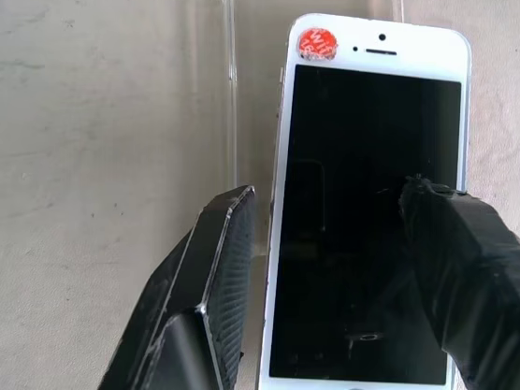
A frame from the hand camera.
| the red sticker seen at <316, 44> width (cm) | 1.1 |
| measured depth of the red sticker seen at <316, 44> (cm) | 10.4 |
